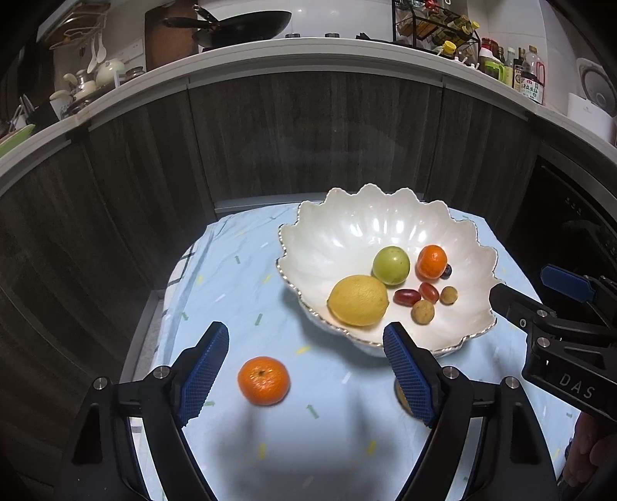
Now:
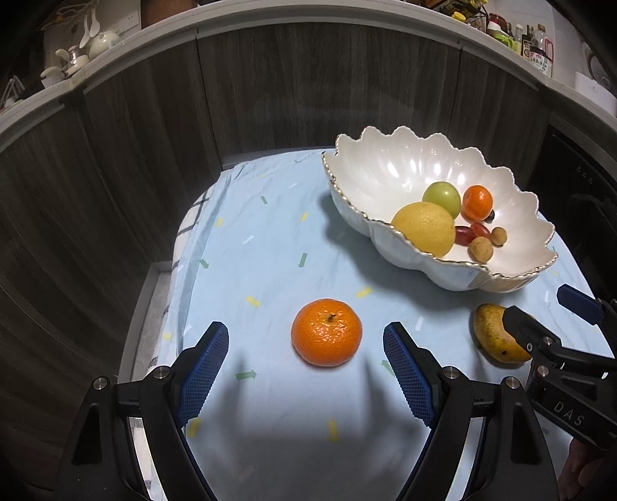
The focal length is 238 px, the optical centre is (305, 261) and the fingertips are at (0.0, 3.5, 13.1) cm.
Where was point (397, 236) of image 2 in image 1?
[314, 319]
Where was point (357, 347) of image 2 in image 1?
[282, 393]
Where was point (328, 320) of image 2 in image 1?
[259, 374]
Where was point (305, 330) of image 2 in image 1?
[244, 379]
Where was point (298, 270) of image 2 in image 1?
[253, 328]
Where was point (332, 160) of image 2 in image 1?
[290, 230]
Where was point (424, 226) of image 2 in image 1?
[352, 300]
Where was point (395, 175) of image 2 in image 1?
[358, 234]
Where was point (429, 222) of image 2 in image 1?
[357, 296]
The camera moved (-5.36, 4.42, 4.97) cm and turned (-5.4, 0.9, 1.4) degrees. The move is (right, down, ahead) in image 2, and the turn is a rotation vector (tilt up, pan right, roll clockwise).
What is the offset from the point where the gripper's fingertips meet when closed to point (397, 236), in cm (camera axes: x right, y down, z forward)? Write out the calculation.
In image 1: (314, 319)
Lens distortion: small
With the camera's turn undone = (314, 319) rotated by (5.4, -0.9, -1.4) degrees = (311, 295)
Disparity in x = 311 - 397 = -86 px
Pixels from centre = 311 - 305 = 6 px
Depth = (focal length · move right - pixels from centre · move ahead) / disparity = (238 · (-5.36) - 6 · 4.97) / (-86) = (-1275.68 - 29.82) / (-86) = -1305.5 / (-86) = 15.2 cm
Right of the camera ≈ 6.2 cm
Down from the camera ≈ -1.7 cm
From the fingertips = (right, down, depth) - fingertips = (6.2, -1.7, 15.2) - (0.0, 3.5, 13.1) = (6.2, -5.2, 2.1) cm
Would closing now pinch that exact spot? no
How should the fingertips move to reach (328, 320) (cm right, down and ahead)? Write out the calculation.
In image 1: (259, 374)
Lens distortion: too large to triangulate
Depth ≈ 14.0 cm
Right of the camera = (x - centre x) · depth / focal length = (328 - 305) · 14.0 / 238 = 1.4 cm
Down from the camera = (y - centre y) · depth / focal length = (320 - 261) · 14.0 / 238 = 3.5 cm
From the fingertips = (right, down, depth) - fingertips = (1.4, 3.5, 14.0) - (0.0, 3.5, 13.1) = (1.4, 0.0, 0.9) cm
Would closing now pinch that exact spot? maybe
